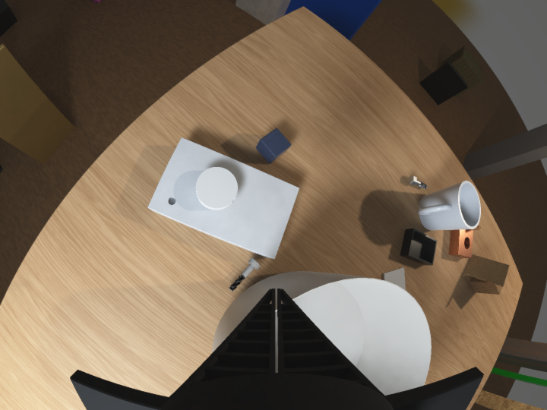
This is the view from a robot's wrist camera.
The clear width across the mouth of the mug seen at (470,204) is 2.8 inches.
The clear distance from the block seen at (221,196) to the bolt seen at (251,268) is 0.3 inches.
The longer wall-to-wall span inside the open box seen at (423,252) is 2.4 inches.
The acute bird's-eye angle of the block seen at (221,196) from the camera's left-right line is 20 deg.
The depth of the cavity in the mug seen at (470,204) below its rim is 3.3 inches.
